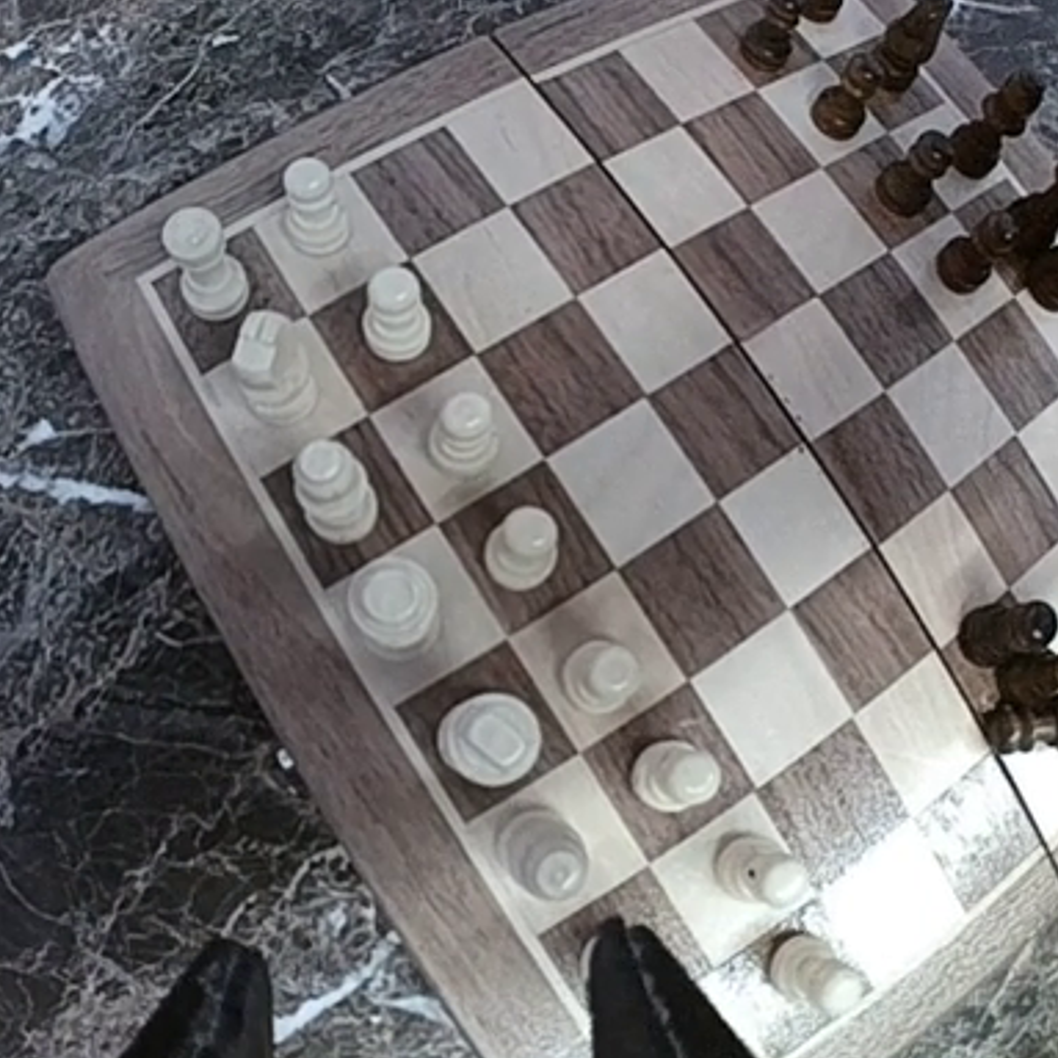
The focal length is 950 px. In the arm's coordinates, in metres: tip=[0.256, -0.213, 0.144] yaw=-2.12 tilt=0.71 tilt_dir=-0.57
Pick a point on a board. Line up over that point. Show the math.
Board: pixel (799, 454)
Going straight down, the gripper lands at: (423, 864)
Offset right in the picture ≈ 0.094 m
Offset up in the picture ≈ 0.092 m
Picture right, in the arm's axes = (cos(yaw), sin(yaw)) = (cos(-2.12), sin(-2.12)) = (-0.522, -0.853)
Picture up, in the arm's axes = (-sin(yaw), cos(yaw)) = (0.853, -0.522)
Move = offset right × picture right + offset up × picture up = 0.094 × (-0.522, -0.853) + 0.092 × (0.853, -0.522) = (0.029, -0.128) m
Target = tip + move = (0.256, -0.213) + (0.029, -0.128) = (0.285, -0.341) m
Distance to move = √(0.029² + (-0.128)²) = 0.131 m
Lined up to begin with (within 0.02 m)? 0.131 ≥ 0.02, so no
